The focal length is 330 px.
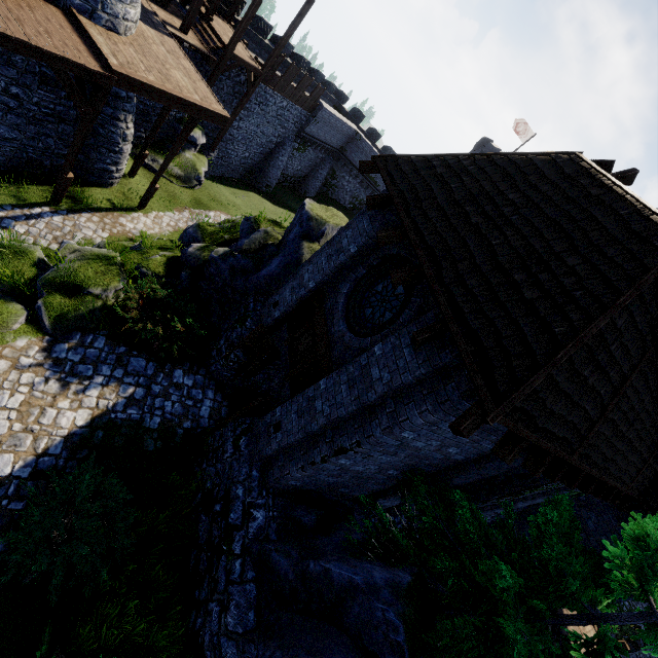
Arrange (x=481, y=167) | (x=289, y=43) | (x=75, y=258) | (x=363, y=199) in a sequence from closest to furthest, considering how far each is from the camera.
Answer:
(x=481, y=167), (x=75, y=258), (x=289, y=43), (x=363, y=199)

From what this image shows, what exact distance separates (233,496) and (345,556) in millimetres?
2674

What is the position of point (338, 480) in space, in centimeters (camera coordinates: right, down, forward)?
(22, 340, 737)

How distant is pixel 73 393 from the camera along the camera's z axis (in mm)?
7828

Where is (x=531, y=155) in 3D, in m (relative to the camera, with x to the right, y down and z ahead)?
(4.32, -3.70, 7.03)

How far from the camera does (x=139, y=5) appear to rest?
36.7 feet

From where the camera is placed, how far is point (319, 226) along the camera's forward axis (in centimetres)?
1129

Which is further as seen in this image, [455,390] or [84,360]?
[84,360]

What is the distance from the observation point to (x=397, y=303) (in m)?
7.07

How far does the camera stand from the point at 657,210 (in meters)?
5.36

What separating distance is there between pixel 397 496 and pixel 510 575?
383 centimetres

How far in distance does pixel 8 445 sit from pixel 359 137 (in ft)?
124

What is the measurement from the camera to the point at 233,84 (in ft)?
68.4

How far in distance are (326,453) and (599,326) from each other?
4.78 meters

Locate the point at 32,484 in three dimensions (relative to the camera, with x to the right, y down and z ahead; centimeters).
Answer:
(-581, 305, 645)

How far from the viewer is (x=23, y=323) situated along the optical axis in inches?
318

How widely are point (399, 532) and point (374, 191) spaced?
130 feet

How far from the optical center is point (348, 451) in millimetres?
6031

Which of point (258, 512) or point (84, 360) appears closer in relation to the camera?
point (258, 512)

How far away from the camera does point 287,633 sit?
17.4 ft

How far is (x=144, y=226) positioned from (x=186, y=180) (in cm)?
681

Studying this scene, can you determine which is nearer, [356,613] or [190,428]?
[356,613]

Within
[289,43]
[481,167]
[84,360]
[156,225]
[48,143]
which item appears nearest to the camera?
[481,167]
